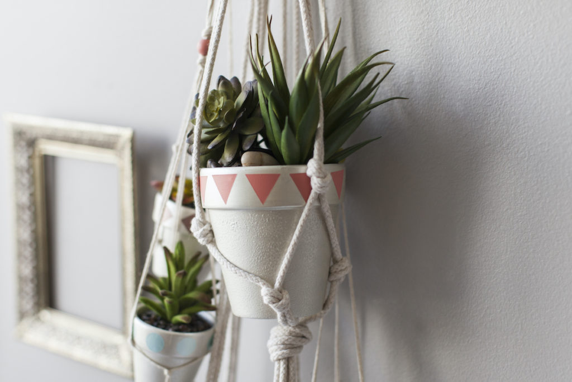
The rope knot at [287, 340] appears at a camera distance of 51.6 cm.
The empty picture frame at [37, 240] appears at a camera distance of 86.1 cm.
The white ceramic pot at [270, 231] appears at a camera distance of 48.3 cm.
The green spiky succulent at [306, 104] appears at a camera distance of 46.5 cm.
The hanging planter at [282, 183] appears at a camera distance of 47.3 cm.
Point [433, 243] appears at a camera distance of 53.5 cm.
